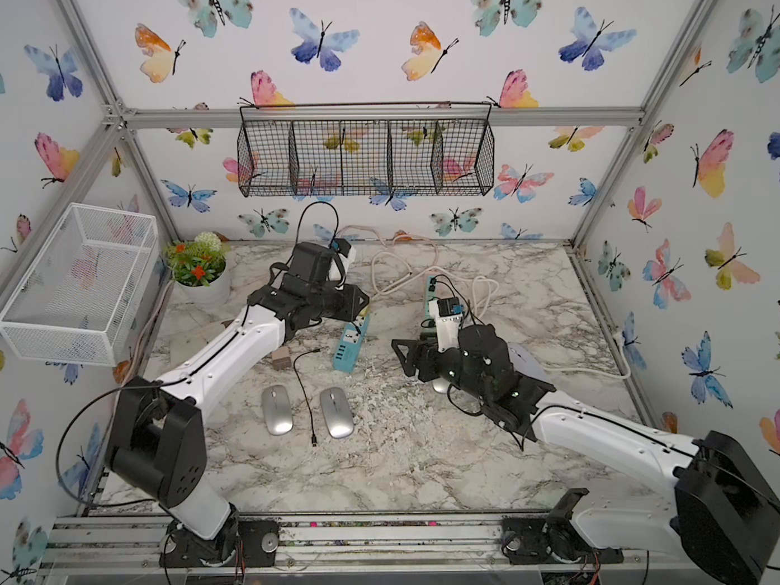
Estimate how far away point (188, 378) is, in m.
0.477
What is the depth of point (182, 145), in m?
1.028
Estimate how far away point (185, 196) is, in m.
1.150
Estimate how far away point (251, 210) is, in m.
1.188
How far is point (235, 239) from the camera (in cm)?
127.1
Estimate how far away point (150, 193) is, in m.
1.099
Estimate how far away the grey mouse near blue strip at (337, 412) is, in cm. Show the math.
True size ≈ 11.1 cm
Endpoints: (331, 386), (343, 438)
Size in the image = √((343 - 331)² + (438 - 386)²) = 53 px
Focal length ≈ 420 px
Distance = focal length · true size / size in the image = 420 · 11.1 / 53 = 88.0 cm
